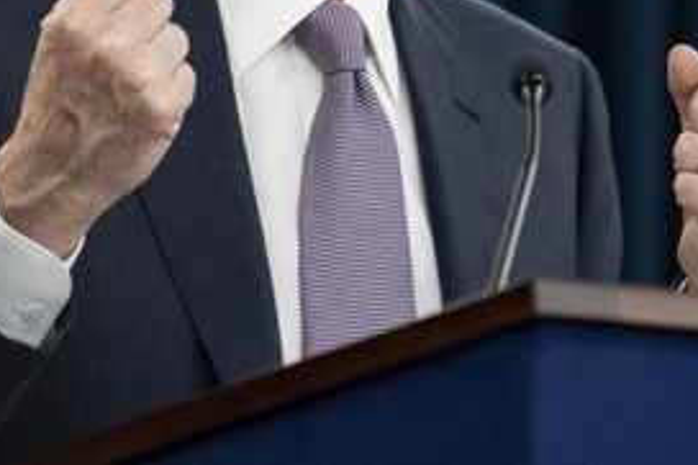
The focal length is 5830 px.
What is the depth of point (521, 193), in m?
5.578
